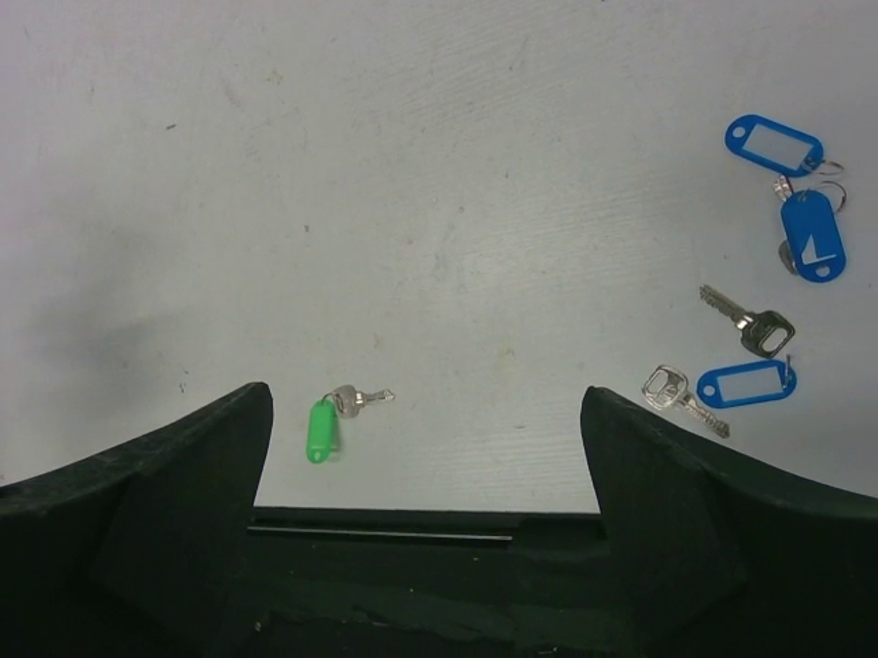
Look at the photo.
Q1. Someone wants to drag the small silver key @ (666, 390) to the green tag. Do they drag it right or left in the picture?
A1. left

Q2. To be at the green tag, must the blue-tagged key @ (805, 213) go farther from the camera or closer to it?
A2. farther

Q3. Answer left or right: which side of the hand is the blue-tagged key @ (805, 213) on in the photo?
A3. right

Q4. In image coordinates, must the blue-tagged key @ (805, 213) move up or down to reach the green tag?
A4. down

